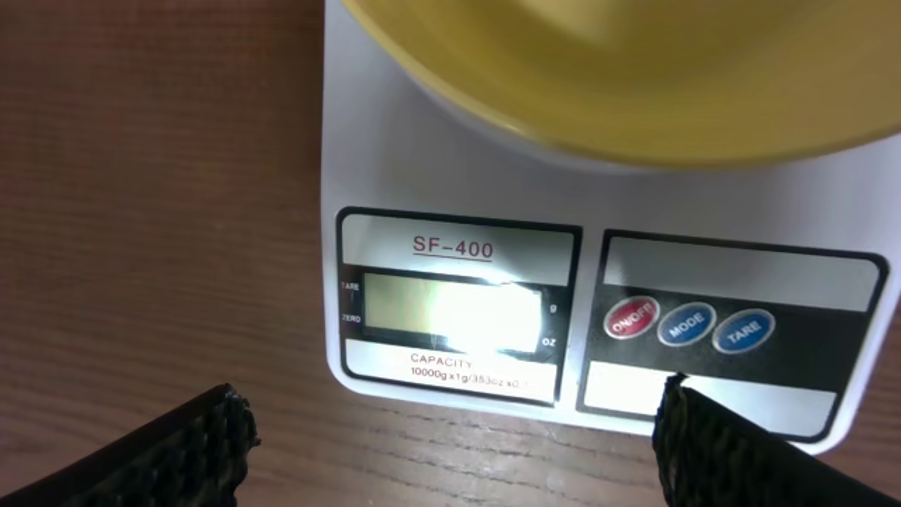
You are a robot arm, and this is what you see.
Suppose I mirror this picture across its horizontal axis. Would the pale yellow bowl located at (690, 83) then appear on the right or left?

Right.

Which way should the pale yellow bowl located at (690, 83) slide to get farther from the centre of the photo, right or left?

Right.

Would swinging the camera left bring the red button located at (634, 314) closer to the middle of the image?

No.

